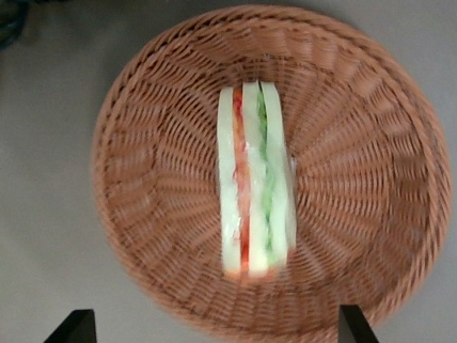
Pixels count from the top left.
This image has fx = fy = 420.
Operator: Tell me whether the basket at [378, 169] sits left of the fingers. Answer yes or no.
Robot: No.
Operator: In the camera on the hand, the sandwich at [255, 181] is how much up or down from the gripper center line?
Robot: 2.6 centimeters up.
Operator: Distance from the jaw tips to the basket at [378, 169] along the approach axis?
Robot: 19.5 centimeters.
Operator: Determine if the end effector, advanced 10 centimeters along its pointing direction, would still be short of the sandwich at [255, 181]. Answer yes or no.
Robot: Yes.
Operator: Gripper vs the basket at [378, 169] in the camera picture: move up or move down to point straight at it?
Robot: Up.
